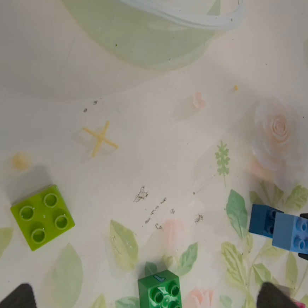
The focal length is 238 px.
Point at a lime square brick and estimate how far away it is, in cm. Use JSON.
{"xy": [41, 217], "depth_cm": 16.3}
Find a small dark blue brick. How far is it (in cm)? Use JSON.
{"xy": [260, 220], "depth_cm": 27.1}
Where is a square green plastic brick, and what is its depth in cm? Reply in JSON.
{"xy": [159, 301], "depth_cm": 19.6}
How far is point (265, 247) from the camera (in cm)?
29.1
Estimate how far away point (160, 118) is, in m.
0.236
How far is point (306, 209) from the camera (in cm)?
33.6
